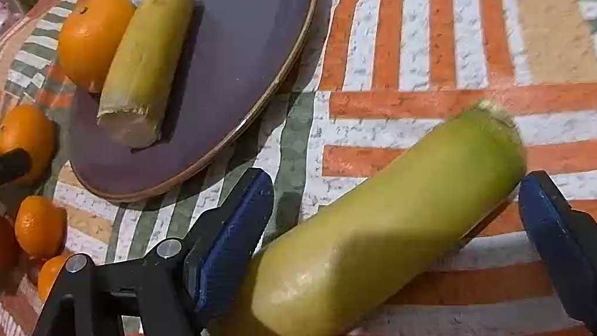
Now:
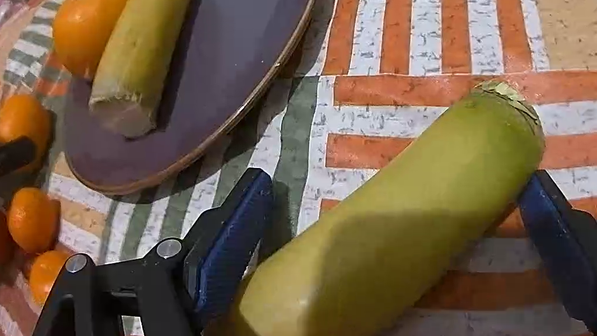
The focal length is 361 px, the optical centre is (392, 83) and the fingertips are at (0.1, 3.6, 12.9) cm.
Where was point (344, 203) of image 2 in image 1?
[339, 207]
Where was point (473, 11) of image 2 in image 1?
[460, 30]
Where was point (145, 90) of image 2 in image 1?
[151, 104]
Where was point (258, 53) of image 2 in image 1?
[258, 71]
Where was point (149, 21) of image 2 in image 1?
[153, 39]
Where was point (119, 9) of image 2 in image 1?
[124, 25]
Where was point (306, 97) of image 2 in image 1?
[303, 111]
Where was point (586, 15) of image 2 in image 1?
[568, 31]
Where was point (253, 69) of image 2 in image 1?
[253, 86]
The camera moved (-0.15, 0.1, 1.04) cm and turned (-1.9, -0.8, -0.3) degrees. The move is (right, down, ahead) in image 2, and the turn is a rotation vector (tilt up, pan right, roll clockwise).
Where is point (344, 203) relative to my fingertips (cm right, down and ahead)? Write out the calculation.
Same point in image 1: (339, 207)
Lens distortion: too large to triangulate
Estimated depth ≈ 9.0 cm
Right of the camera = (x - centre x) * depth / focal length = (344 - 392) * 9.0 / 361 = -1.2 cm
Down from the camera = (y - centre y) * depth / focal length = (203 - 83) * 9.0 / 361 = 3.0 cm
From the fingertips = (right, down, depth) - fingertips = (-1.2, 3.0, 9.0) - (0.1, 3.6, 12.9) = (-1.3, -0.6, -3.9) cm
Between the fingers? maybe
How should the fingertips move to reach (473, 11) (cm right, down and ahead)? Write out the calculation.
Same point in image 1: (460, 30)
Lens distortion: small
Without the rotation = (460, 30) rotated by (1.9, 0.8, 0.3) degrees = (466, 18)
Shift in x = 466 - 473 = -7 px, too small to triangulate
Estimated depth ≈ 14.7 cm
Right of the camera = (x - centre x) * depth / focal length = (473 - 392) * 14.7 / 361 = 3.3 cm
Down from the camera = (y - centre y) * depth / focal length = (11 - 83) * 14.7 / 361 = -2.9 cm
From the fingertips = (right, down, depth) - fingertips = (3.3, -2.9, 14.7) - (0.1, 3.6, 12.9) = (3.2, -6.5, 1.8) cm
Between the fingers? no
